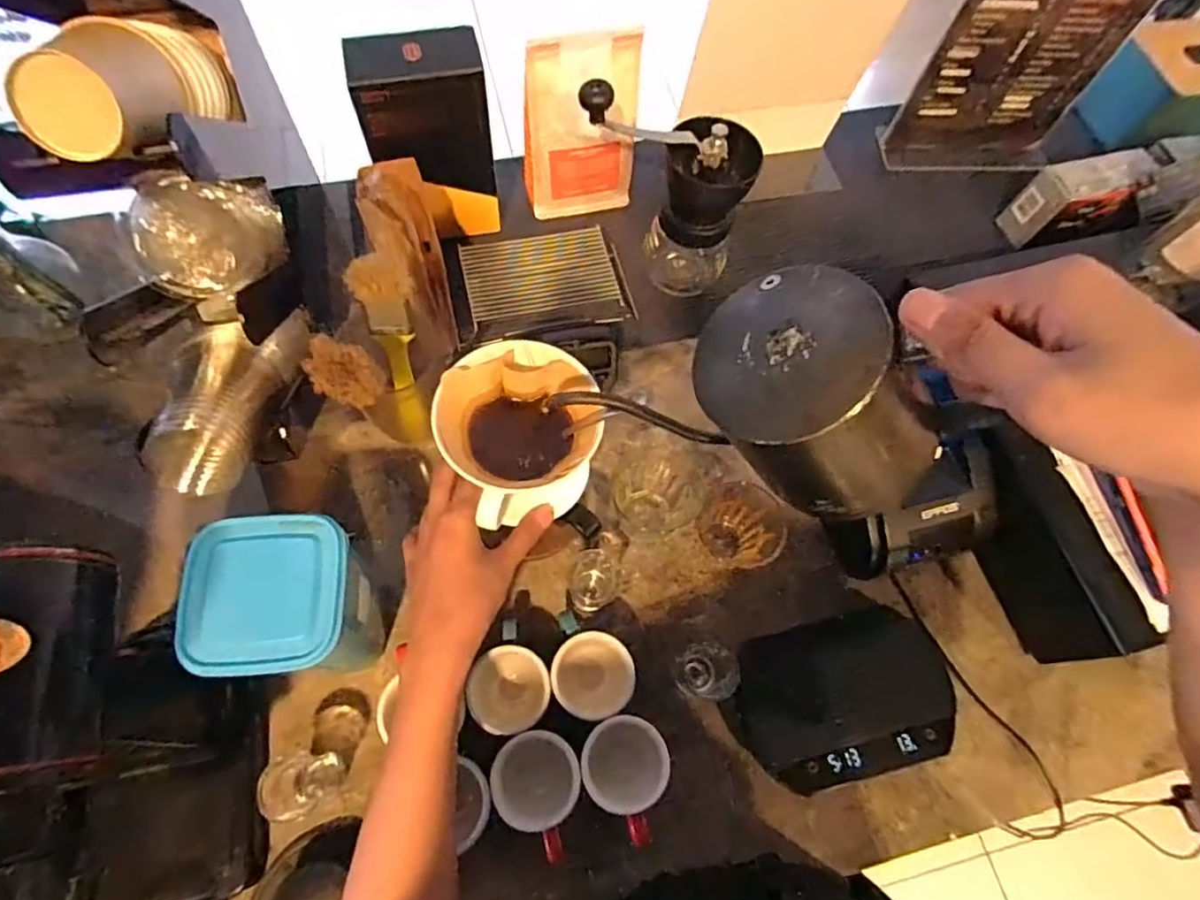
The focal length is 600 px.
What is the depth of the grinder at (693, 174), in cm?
59.8
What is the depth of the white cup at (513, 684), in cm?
49.2
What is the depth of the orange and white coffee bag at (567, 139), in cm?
64.9
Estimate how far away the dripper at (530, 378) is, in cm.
44.8
